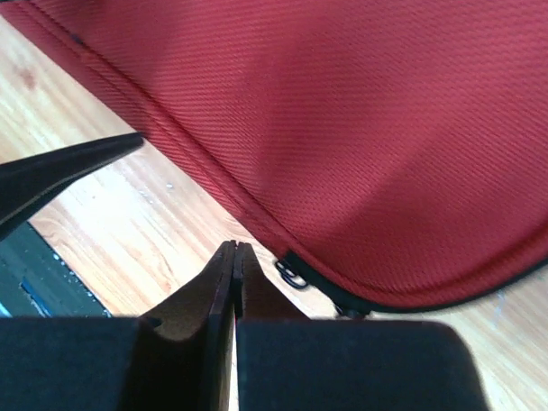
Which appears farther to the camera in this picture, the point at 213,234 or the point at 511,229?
the point at 213,234

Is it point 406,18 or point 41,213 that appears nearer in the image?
point 406,18

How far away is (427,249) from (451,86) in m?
0.040

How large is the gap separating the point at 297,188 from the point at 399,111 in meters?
0.034

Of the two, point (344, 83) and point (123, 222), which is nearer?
point (344, 83)

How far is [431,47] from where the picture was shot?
3.41 inches

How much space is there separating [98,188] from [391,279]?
9.32 inches

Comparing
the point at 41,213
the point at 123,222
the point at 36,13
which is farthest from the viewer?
the point at 41,213

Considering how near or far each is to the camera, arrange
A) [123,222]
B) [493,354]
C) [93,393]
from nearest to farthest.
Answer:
[93,393], [493,354], [123,222]

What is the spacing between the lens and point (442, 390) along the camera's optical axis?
31 millimetres

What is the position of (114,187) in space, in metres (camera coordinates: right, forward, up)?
(-0.114, 0.271, 0.013)

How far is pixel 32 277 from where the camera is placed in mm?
345

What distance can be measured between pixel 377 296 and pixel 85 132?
0.239 metres

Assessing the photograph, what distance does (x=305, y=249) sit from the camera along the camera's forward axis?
11.7cm

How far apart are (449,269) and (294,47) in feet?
0.225

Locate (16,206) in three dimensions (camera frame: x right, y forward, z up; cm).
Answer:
(-6.5, 9.3, 0.0)

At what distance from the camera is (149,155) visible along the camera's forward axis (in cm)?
24.9

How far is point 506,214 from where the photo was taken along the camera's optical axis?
92 millimetres

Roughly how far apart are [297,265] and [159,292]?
194mm

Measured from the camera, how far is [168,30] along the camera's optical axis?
11.3 centimetres

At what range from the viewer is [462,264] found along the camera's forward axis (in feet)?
0.323

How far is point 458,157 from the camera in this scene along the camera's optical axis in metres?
0.091

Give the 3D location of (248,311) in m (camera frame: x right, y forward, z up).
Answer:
(-0.006, 0.083, -0.023)
